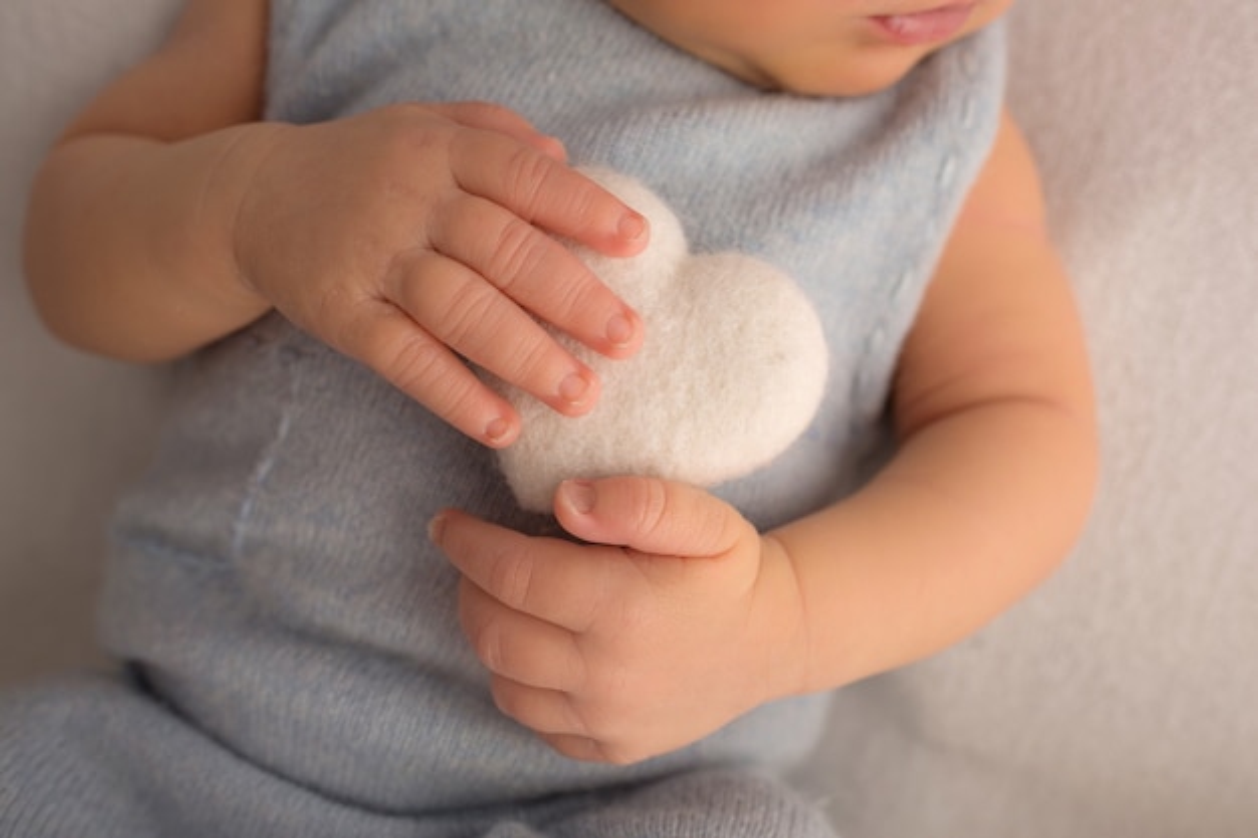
Any idea how wide the felt heart near x=680, y=370 is? Tell me briefly.
Answer: The breadth of the felt heart near x=680, y=370 is about 56 mm.
Find the distance between the felt heart near x=680, y=370 and the camera. Tell me briefly.
Answer: The felt heart near x=680, y=370 lies at roughly 310 mm from the camera.
